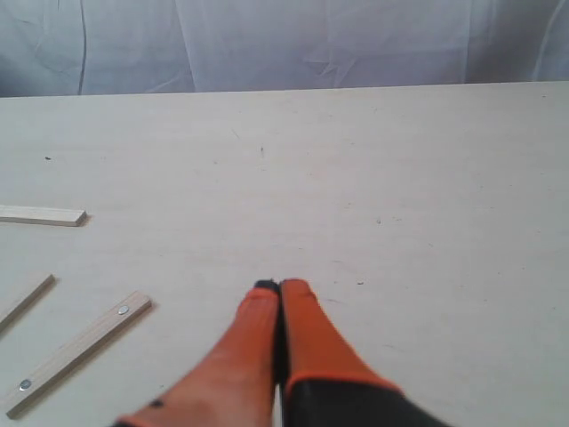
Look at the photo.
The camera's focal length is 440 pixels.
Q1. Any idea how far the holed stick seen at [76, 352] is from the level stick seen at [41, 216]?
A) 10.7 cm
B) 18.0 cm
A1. B)

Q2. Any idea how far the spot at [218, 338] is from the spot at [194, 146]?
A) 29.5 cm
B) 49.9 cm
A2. A)

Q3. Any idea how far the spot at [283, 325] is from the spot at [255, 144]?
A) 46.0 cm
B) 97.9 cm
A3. A)

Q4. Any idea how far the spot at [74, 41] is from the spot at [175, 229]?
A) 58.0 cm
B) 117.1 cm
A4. A)

